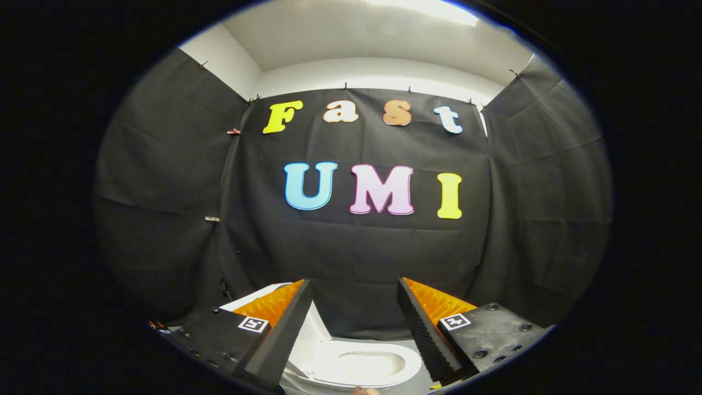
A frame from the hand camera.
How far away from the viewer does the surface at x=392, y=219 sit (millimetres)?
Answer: 966 millimetres
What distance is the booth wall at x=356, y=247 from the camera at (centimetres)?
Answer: 94.4 centimetres
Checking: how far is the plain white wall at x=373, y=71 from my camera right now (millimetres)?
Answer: 1371 millimetres
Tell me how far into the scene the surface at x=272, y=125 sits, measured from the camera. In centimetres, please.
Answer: 120.9 centimetres
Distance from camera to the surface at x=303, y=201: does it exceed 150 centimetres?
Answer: No
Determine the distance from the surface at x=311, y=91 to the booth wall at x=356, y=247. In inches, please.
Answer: 61.1 inches
